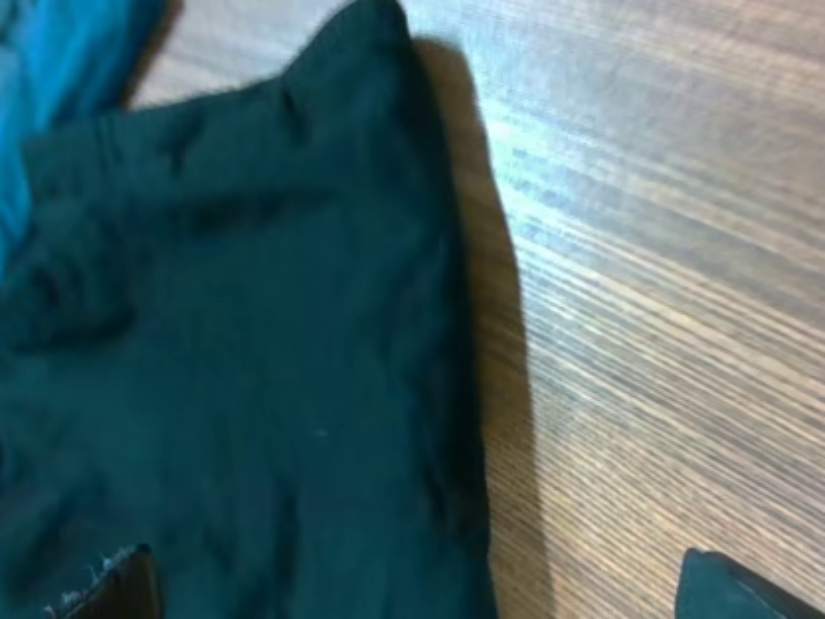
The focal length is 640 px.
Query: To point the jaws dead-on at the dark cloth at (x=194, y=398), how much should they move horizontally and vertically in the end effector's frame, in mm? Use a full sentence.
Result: To center the dark cloth at (x=194, y=398) on the tool axis, the gripper moves 89 mm to the left and 45 mm down.
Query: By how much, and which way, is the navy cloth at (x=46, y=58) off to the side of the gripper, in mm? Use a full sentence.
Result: The side offset from the fingertips to the navy cloth at (x=46, y=58) works out to 190 mm to the left.
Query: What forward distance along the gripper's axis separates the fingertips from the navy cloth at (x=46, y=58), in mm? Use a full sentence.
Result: In the gripper's forward direction, the gap from the tips to the navy cloth at (x=46, y=58) measures 266 mm.
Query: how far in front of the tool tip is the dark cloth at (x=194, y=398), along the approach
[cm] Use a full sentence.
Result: Only counting the approach direction, the dark cloth at (x=194, y=398) is forward of the fingertip plane by 13 cm.
